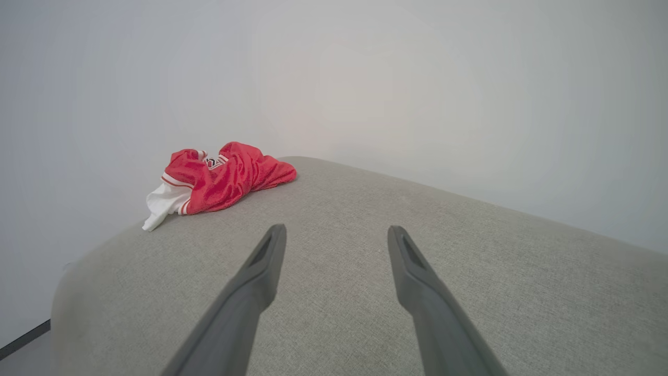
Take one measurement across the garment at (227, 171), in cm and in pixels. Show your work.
Physical size ~ 22.2 cm
Endpoints: (147, 196), (273, 158)
Apparent size = sqrt((273 - 147)**2 + (196 - 158)**2) = 132 px
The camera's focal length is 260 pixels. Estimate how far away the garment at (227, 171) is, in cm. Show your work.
Distance = focal length * physical size / apparent size = 260 * 22.2 / 132 = 43.7 cm
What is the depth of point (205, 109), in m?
0.846
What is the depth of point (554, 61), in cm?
36.9
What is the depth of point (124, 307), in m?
0.296
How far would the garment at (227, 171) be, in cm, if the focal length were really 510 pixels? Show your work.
Distance = focal length * physical size / apparent size = 510 * 22.2 / 132 = 85.8 cm
